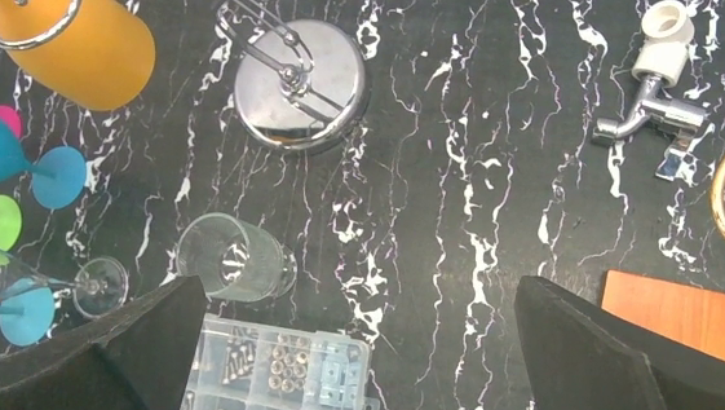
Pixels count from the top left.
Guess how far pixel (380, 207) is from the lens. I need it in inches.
Pixel (380, 207) appears at a camera distance of 21.3 in.

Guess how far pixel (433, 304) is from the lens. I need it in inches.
Pixel (433, 304) appears at a camera distance of 20.0 in.

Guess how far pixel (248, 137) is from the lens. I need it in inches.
Pixel (248, 137) appears at a camera distance of 23.5 in.

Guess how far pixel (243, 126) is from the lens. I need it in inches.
Pixel (243, 126) appears at a camera distance of 23.1 in.

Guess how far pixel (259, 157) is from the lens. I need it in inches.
Pixel (259, 157) appears at a camera distance of 23.2 in.

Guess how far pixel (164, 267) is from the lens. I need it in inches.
Pixel (164, 267) appears at a camera distance of 23.2 in.

